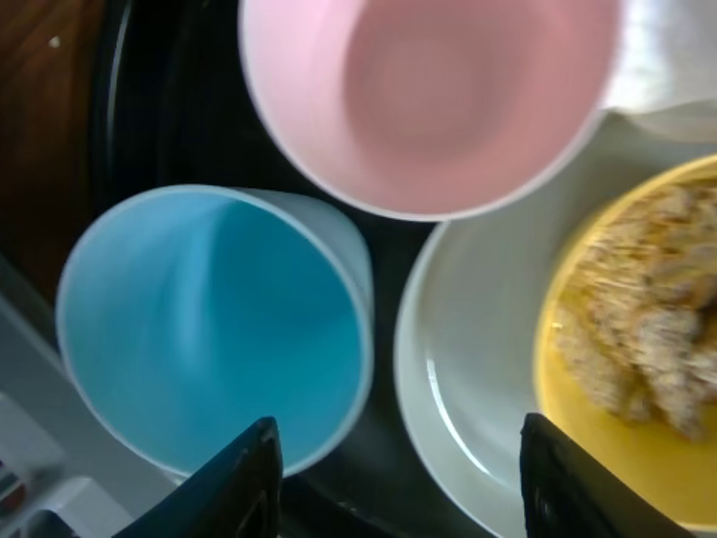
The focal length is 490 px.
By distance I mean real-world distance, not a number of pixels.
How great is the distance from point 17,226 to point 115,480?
0.383 feet

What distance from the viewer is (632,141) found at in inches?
6.23

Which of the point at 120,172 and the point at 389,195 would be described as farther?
the point at 120,172

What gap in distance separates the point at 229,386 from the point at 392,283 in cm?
7.4

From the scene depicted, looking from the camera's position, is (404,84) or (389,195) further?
(404,84)

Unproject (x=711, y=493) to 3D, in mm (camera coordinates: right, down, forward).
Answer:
(121, 77, 154)

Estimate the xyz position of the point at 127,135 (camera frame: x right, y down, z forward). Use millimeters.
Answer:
(-85, -49, 187)

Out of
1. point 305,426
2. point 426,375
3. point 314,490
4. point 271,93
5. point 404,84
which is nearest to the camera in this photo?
point 271,93

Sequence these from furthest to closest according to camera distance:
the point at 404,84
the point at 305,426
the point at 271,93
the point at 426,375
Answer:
the point at 426,375, the point at 404,84, the point at 305,426, the point at 271,93

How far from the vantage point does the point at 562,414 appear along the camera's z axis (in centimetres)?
16.7

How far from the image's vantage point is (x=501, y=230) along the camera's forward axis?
178 mm

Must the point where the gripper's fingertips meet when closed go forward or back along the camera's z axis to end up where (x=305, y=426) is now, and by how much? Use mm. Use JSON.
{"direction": "forward", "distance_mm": 37}

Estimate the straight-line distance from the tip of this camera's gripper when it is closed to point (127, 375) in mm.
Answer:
83

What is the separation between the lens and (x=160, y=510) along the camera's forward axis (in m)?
0.064

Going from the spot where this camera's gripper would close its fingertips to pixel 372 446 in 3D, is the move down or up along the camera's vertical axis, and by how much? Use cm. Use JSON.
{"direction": "down", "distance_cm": 4.4}

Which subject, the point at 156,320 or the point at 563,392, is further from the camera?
the point at 563,392

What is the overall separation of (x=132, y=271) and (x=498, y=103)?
128 mm

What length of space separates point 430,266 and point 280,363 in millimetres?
65

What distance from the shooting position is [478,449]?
203 mm

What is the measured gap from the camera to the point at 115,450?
0.187 meters

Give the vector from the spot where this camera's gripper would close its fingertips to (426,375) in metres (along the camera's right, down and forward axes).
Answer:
(0.020, 0.010, 0.101)

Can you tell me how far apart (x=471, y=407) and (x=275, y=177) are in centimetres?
12.3

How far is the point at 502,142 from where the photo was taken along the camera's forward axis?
15.8cm

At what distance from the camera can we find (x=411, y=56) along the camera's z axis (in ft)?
0.565

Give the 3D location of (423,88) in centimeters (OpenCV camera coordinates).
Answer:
(2.4, -6.5, 17.4)

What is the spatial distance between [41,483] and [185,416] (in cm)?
6.9

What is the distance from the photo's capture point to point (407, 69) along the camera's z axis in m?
0.174
